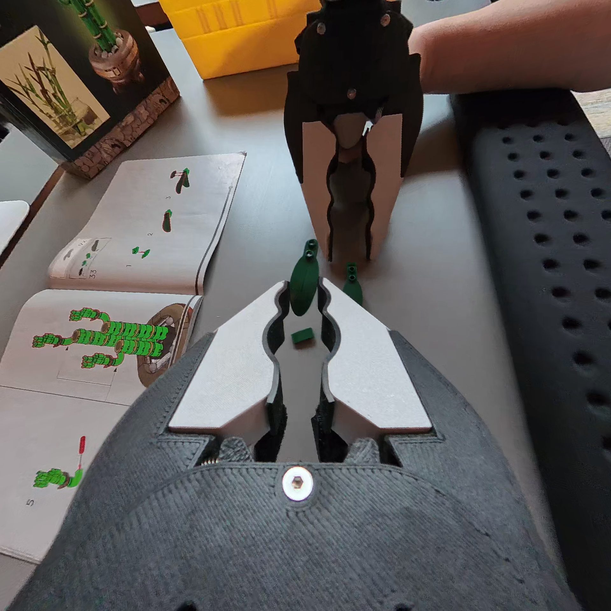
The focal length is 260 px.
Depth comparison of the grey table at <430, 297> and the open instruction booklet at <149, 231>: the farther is the open instruction booklet.
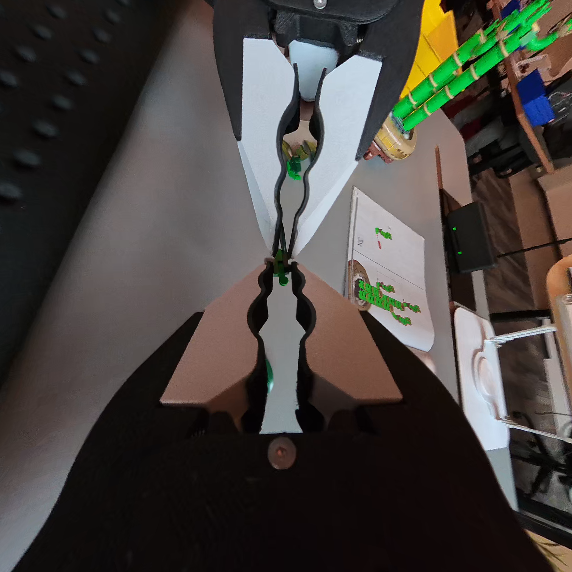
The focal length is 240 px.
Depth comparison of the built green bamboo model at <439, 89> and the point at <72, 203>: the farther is the built green bamboo model at <439, 89>.
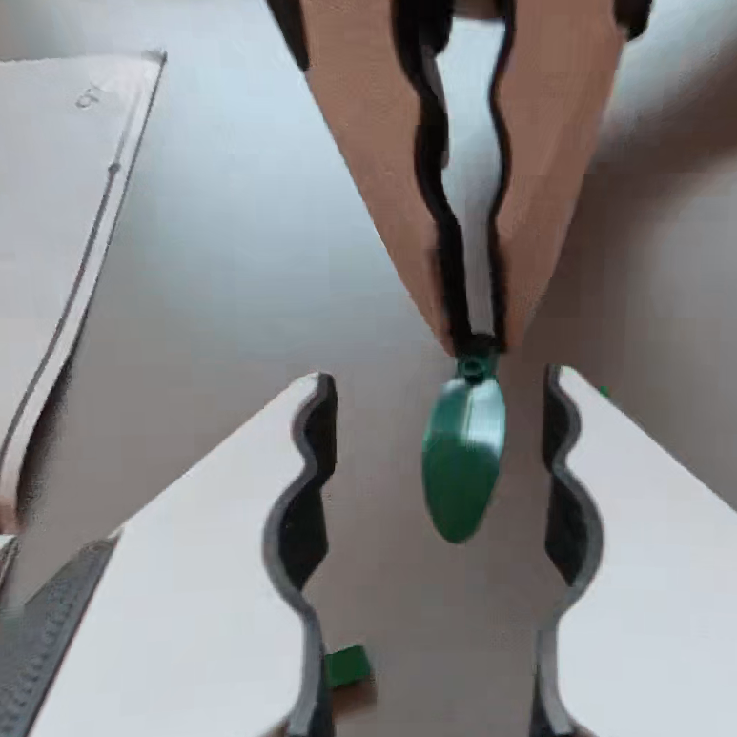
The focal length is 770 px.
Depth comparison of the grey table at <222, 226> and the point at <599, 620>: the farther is the grey table at <222, 226>.
